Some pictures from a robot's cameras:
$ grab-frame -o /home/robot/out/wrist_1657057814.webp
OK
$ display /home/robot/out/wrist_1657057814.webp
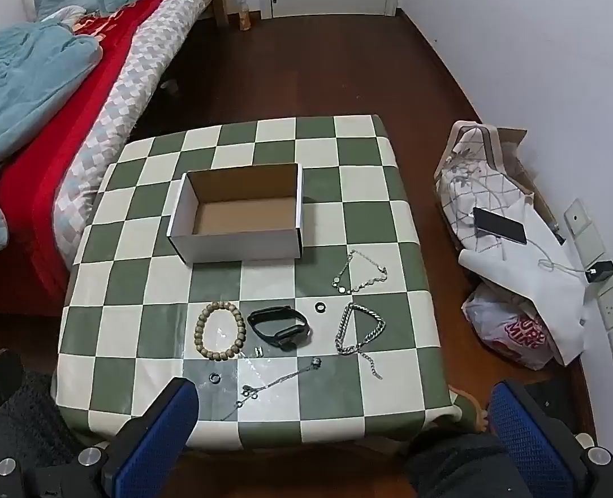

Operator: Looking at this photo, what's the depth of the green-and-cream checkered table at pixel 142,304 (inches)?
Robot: 18.4
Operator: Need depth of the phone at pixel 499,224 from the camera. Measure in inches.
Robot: 31.3
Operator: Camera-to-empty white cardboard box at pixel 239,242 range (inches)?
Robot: 18.0
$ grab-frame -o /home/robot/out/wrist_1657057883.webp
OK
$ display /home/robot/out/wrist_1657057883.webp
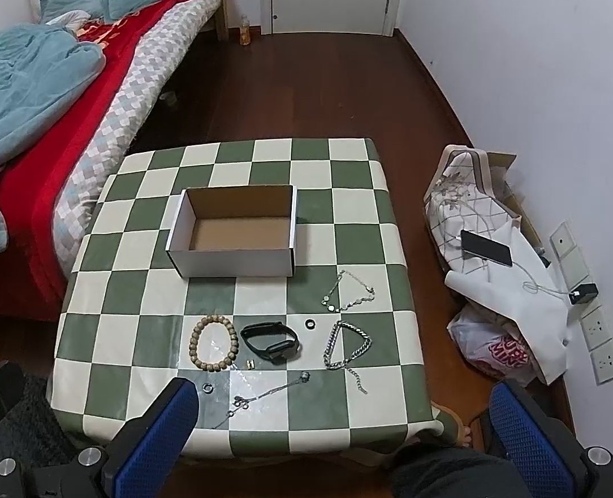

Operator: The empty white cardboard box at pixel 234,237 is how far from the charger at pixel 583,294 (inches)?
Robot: 30.5
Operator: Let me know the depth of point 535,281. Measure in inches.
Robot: 29.3
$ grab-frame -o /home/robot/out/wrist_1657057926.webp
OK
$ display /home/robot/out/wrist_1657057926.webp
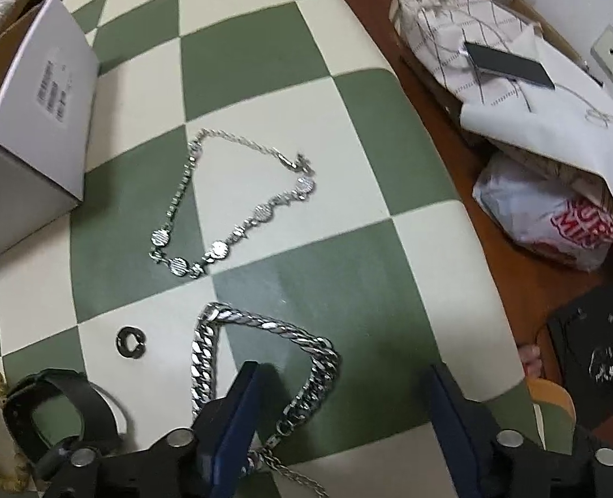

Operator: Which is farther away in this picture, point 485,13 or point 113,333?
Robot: point 485,13
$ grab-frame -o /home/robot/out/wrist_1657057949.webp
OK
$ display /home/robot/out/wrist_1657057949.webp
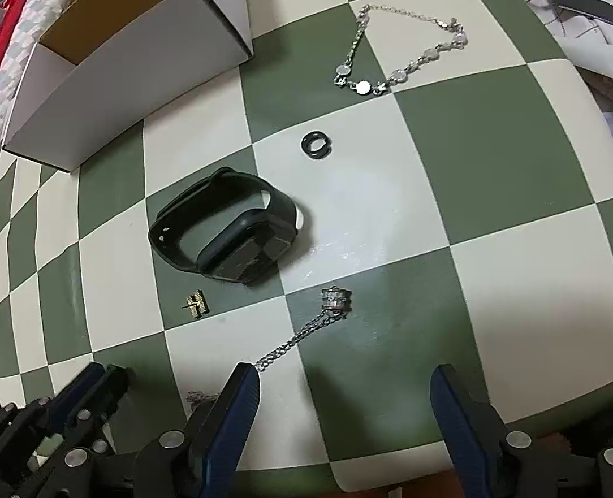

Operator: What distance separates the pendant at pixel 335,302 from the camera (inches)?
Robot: 5.8
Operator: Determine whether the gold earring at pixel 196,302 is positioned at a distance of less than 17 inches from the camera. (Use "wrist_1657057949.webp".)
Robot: Yes.
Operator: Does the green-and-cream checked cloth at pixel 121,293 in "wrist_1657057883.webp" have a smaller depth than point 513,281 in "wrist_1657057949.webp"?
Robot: No.
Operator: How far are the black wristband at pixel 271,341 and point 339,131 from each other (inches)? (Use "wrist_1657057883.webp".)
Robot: 46.7
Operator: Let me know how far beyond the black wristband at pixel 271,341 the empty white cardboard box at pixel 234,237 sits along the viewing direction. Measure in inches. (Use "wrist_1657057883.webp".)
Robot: 4.0
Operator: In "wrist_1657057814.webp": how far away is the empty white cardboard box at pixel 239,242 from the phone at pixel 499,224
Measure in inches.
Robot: 26.5
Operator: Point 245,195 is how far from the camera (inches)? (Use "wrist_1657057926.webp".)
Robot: 5.7
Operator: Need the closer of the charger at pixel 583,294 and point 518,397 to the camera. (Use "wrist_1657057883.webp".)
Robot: point 518,397
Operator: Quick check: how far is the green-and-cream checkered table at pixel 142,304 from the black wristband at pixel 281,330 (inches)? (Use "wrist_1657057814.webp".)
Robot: 8.3
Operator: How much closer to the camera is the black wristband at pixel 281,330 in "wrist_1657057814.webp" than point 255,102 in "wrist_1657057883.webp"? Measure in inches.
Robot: 45.0
